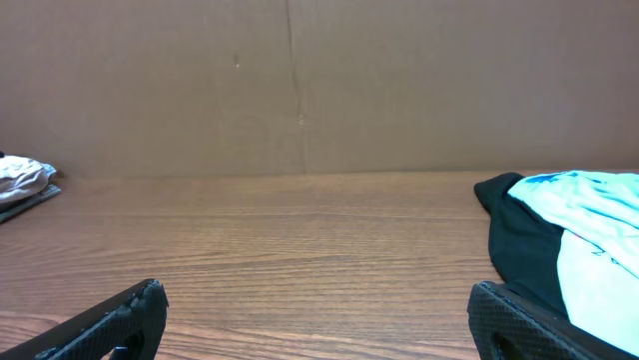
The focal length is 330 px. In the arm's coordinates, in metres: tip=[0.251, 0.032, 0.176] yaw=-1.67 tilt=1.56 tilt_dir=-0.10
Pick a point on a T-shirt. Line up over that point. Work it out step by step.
T-shirt: at (600, 230)
Going straight down, the gripper lands: below the picture
Error right in the picture ~ 0.316 m
Error up in the picture ~ 0.245 m
Picture right, in the arm's axes = (cos(yaw), sin(yaw)) = (cos(-1.67), sin(-1.67)) = (-0.099, -0.995)
Picture up, in the arm's axes = (-sin(yaw), cos(yaw)) = (0.995, -0.099)
Move = error right * picture right + error up * picture up = 0.316 * (-0.099, -0.995) + 0.245 * (0.995, -0.099) = (0.212, -0.339) m
Goal = tip + move = (0.251, 0.032) + (0.212, -0.339) = (0.463, -0.307) m
Distance to move = sqrt(0.212**2 + (-0.339)**2) = 0.400 m
Lined up to begin with (within 0.02 m)? 0.400 >= 0.02, so no
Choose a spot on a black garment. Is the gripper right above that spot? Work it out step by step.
Black garment: at (519, 245)
Going straight down, the gripper lands: below the picture
Error right in the picture ~ 0.222 m
Error up in the picture ~ 0.239 m
Picture right, in the arm's axes = (cos(yaw), sin(yaw)) = (cos(-1.67), sin(-1.67)) = (-0.099, -0.995)
Picture up, in the arm's axes = (-sin(yaw), cos(yaw)) = (0.995, -0.099)
Move = error right * picture right + error up * picture up = 0.222 * (-0.099, -0.995) + 0.239 * (0.995, -0.099) = (0.216, -0.245) m
Goal = tip + move = (0.251, 0.032) + (0.216, -0.245) = (0.467, -0.213) m
Distance to move = sqrt(0.216**2 + (-0.245)**2) = 0.327 m
Lined up (within 0.02 m)? 0.327 >= 0.02, so no
